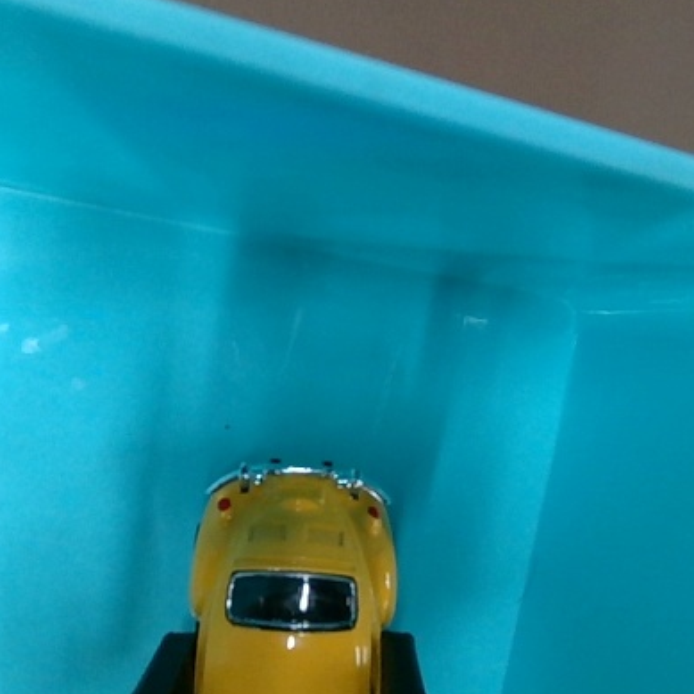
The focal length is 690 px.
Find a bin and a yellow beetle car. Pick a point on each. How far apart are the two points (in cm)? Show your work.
Bin: pixel (100, 243), depth ~ 15.6 cm
Yellow beetle car: pixel (295, 553), depth ~ 14.5 cm
Difference in the image plane ~ 8.1 cm
Depth difference = 15.6 - 14.5 = 1.1 cm
Distance = sqrt(difference in the image plane**2 + depth difference**2) = sqrt(8.1**2 + 1.1**2) = 8.2 cm
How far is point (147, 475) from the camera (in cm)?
16.9
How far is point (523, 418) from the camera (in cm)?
19.6
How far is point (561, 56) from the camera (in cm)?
18.2
